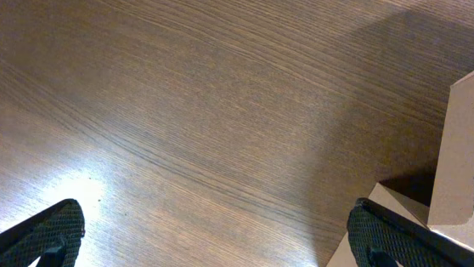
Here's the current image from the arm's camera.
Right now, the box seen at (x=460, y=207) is 19.2 centimetres from the gripper tips.
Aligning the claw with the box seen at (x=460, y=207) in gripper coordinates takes 16.6 centimetres to the right and 6.8 centimetres down.
